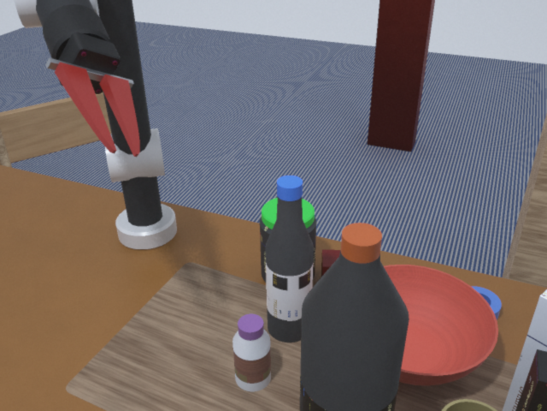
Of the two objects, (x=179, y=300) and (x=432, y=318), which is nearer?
(x=432, y=318)

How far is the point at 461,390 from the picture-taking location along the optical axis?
0.672 m

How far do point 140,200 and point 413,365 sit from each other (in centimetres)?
47.9

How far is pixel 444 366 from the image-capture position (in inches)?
27.39

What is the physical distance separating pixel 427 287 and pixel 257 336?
0.887ft

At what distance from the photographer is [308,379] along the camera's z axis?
0.471 metres

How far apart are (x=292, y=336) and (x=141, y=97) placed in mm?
393

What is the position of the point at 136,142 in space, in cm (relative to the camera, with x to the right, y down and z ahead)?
(-13.0, -6.0, 52.6)

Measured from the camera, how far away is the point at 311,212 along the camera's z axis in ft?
2.574

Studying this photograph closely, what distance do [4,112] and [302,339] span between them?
4.912 ft

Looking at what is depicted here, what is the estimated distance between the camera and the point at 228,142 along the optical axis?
3376 mm

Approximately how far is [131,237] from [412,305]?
0.452 meters

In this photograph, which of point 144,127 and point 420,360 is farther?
point 144,127

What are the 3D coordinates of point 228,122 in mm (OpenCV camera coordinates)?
(-293, -538, 3618)

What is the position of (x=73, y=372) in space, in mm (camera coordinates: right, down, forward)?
(-253, 212, 703)

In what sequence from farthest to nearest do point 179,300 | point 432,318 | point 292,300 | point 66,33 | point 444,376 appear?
point 179,300 > point 432,318 > point 292,300 > point 444,376 > point 66,33

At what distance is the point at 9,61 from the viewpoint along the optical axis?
15.550 feet

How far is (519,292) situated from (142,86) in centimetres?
62.3

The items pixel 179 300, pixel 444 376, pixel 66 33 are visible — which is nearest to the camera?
pixel 66 33

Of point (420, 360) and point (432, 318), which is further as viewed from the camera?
point (432, 318)

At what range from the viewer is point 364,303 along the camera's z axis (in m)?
0.419

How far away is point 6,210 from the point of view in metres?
1.024

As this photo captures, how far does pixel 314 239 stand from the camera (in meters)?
0.799
